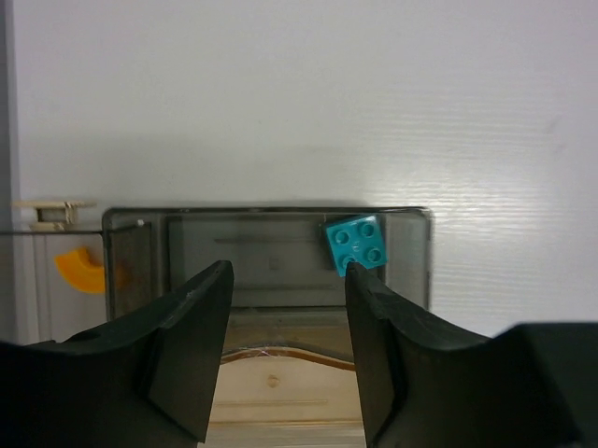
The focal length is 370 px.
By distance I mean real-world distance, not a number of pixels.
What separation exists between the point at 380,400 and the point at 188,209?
18.9 cm

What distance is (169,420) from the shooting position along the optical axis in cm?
8.0

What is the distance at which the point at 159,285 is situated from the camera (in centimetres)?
23.9

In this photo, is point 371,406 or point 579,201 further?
point 579,201

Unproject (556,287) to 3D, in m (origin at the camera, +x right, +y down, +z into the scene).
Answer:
(0.175, 0.040, 0.248)

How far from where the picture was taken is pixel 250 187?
23.8 centimetres

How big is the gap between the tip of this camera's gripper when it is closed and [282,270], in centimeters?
9.3

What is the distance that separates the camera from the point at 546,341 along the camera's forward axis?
0.033m

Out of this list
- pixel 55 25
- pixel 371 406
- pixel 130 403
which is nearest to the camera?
pixel 130 403

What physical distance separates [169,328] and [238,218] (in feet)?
0.523

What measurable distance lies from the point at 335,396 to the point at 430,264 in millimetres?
111

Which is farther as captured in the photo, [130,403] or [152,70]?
[152,70]

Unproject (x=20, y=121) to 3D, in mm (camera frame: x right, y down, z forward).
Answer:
(-180, -68, 230)

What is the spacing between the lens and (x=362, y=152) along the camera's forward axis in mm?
238

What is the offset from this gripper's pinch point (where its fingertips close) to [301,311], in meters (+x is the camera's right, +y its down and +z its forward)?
(0.006, 0.039, 0.094)

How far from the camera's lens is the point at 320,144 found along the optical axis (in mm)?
236

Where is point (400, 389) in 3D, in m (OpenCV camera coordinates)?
(0.017, 0.028, 0.063)

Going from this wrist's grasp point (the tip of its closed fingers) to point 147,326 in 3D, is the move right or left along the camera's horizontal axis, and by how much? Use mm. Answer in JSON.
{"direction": "left", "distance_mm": 29}

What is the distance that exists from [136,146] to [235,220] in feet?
0.261

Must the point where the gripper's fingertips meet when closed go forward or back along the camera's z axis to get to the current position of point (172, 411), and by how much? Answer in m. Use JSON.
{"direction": "back", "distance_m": 0.068}

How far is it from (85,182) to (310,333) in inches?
6.98

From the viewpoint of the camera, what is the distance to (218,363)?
0.124 m

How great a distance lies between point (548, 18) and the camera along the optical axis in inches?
9.17

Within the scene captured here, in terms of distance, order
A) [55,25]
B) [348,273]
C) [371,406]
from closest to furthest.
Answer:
1. [371,406]
2. [348,273]
3. [55,25]

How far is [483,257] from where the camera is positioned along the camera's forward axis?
0.805ft

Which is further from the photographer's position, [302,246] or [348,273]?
[302,246]

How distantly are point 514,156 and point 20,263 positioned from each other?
1.094ft
